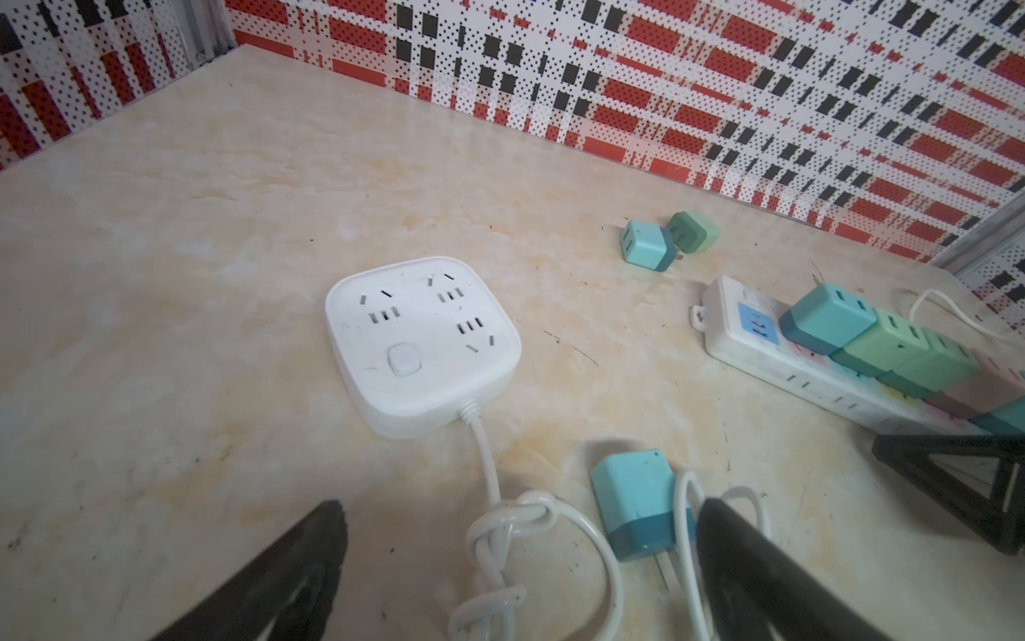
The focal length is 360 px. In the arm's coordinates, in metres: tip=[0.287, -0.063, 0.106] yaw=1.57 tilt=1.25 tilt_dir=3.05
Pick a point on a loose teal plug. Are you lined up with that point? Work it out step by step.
Loose teal plug: at (636, 497)
Going straight down, the gripper lands at: (460, 596)
Offset right in the picture ≈ 0.082 m
Offset up in the picture ≈ 0.037 m
Picture right, in the arm's axes = (cos(yaw), sin(yaw)) = (cos(1.57), sin(1.57)) = (0.001, 1.000)
Picture up, in the arm's axes = (-sin(yaw), cos(yaw)) = (-1.000, 0.001)
Move = offset right × picture right + offset up × picture up = 0.082 × (0.001, 1.000) + 0.037 × (-1.000, 0.001) = (-0.037, 0.082) m
Target = tip + move = (0.287, -0.063) + (-0.037, 0.082) = (0.250, 0.019) m
Distance to move = √((-0.037)² + 0.082²) = 0.090 m
Lined up (within 0.02 m)? 0.090 ≥ 0.02, so no
